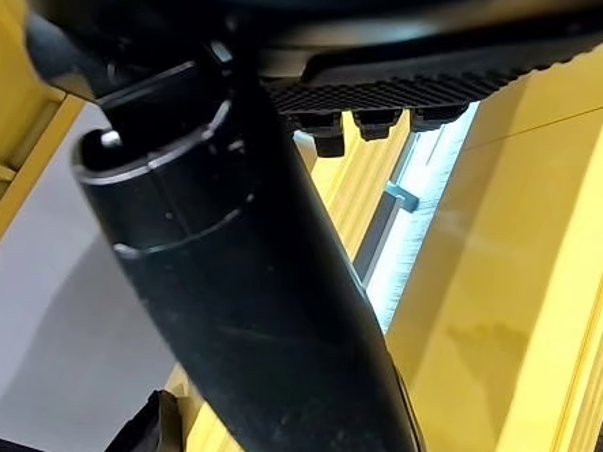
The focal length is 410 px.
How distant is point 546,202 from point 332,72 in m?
0.690

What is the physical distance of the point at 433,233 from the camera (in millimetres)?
886

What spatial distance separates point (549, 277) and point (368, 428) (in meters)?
0.592

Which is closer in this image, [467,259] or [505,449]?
[505,449]

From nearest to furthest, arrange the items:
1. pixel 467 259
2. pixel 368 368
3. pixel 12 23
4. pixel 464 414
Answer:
pixel 368 368
pixel 12 23
pixel 464 414
pixel 467 259

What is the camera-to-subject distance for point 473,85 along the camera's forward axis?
0.068m

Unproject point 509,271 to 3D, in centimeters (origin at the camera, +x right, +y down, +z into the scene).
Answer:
(33.6, 7.3, 64.2)

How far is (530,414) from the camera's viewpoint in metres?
0.511

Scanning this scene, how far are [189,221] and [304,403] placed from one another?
0.043 m

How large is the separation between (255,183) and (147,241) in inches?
0.76

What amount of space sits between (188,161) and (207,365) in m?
0.038

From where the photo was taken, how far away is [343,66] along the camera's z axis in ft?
0.199

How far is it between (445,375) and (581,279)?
0.870 ft

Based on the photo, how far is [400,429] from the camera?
0.093 metres

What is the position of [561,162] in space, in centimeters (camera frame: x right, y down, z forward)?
(42.6, -10.4, 64.1)

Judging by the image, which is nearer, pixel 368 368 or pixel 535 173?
pixel 368 368

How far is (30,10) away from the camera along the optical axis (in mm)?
57

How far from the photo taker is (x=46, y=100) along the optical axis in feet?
2.088

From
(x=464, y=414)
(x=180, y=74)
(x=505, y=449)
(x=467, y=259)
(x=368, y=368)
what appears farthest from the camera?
(x=467, y=259)

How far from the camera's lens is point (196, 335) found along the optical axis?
74mm

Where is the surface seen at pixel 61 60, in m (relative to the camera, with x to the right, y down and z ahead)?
(-0.034, -0.023, 0.060)

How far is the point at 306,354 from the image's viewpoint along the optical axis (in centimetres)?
7.7

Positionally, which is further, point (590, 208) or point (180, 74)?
point (590, 208)
